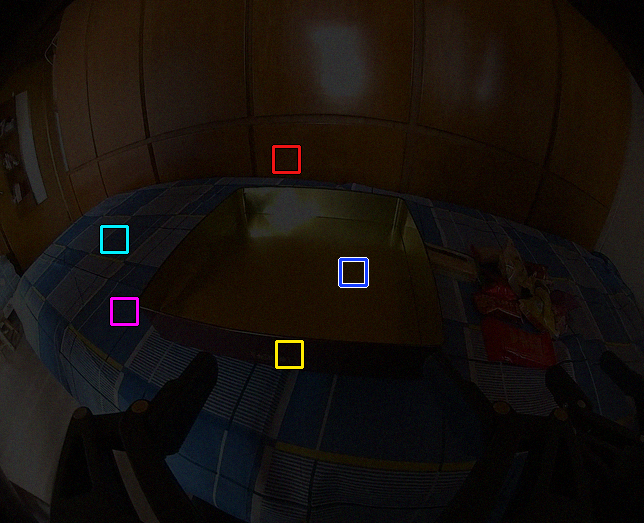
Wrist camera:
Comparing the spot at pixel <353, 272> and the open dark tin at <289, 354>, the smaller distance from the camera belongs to the open dark tin at <289, 354>.
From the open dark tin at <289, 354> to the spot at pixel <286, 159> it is 20.5 inches.
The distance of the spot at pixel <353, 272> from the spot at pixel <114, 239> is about 19.6 inches.
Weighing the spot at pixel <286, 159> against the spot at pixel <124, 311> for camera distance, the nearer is the spot at pixel <124, 311>.
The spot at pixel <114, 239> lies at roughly 15.4 inches from the camera.
